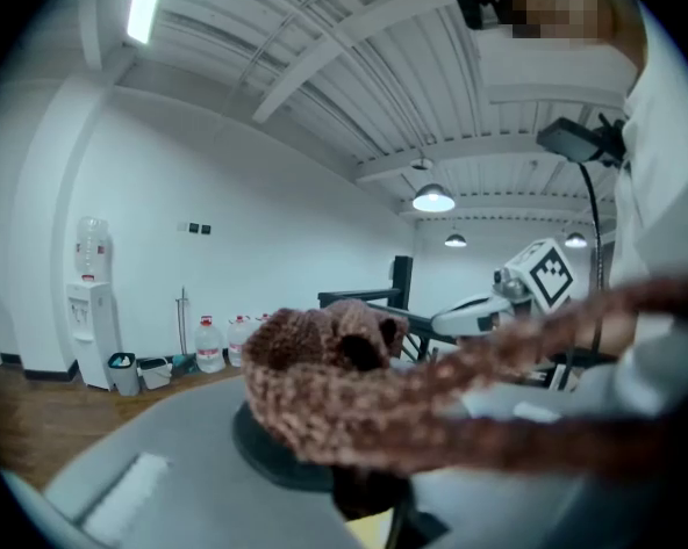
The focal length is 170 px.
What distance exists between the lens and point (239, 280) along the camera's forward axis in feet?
5.18

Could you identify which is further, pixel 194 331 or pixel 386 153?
pixel 386 153

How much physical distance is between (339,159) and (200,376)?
3.12 m

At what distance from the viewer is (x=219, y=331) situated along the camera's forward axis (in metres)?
1.39

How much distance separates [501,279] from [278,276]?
76.93 inches

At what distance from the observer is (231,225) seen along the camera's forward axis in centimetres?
146.8

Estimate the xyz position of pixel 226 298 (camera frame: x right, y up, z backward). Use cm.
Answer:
(-112.4, -23.4, -148.3)

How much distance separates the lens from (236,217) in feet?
4.89

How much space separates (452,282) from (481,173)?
102.76 inches

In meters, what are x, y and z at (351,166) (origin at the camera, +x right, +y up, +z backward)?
(0.123, 1.760, -2.586)

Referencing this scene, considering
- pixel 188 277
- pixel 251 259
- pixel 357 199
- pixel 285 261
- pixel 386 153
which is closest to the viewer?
pixel 188 277

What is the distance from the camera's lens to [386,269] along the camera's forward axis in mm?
3681

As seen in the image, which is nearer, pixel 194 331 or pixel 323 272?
pixel 194 331

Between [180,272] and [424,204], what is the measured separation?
8.333ft

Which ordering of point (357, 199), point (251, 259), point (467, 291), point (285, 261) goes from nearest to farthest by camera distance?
point (251, 259), point (285, 261), point (357, 199), point (467, 291)

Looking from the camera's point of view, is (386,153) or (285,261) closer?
(285,261)

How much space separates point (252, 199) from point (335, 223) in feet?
3.97

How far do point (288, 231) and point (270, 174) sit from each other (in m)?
0.67

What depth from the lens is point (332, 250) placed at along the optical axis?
2.50m

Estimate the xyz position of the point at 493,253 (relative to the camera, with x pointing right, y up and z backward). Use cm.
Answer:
(369.8, 51.6, -356.4)

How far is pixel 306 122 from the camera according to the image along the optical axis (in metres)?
1.72

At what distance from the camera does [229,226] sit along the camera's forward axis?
1450 mm

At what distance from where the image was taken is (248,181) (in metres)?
1.51
